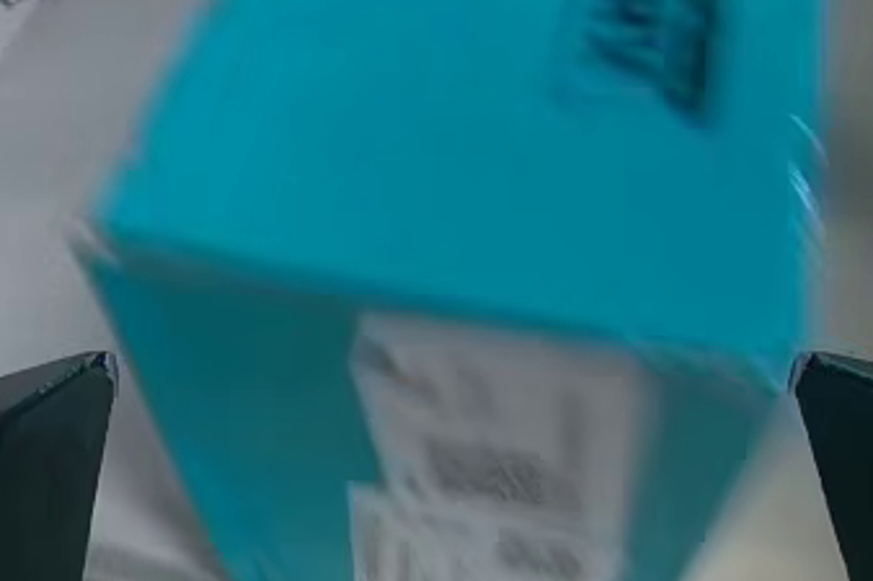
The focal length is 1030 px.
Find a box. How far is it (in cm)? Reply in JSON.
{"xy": [383, 179], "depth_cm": 11.9}
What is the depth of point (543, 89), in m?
0.126
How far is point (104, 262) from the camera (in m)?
0.120
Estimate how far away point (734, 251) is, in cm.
11.3
